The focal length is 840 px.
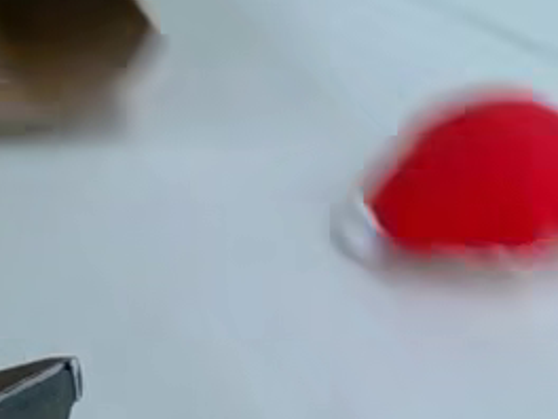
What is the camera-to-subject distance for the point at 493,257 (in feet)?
0.756

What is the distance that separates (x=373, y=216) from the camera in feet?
0.804

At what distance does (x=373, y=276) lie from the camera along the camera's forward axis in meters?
0.231

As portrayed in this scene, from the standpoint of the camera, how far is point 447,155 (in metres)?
0.229
